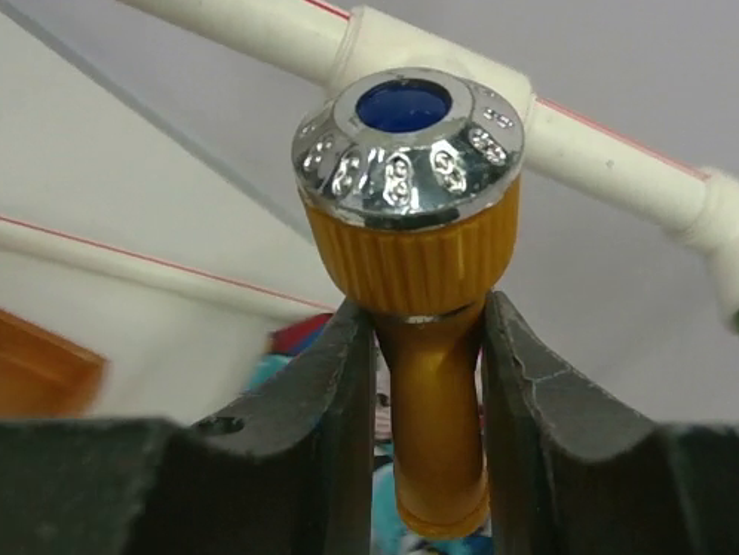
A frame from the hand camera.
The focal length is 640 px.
how much distance between gripper fingers and the orange faucet at (414, 214)
Reply in plain English.
Answer:
0.056 metres from the fingertips.
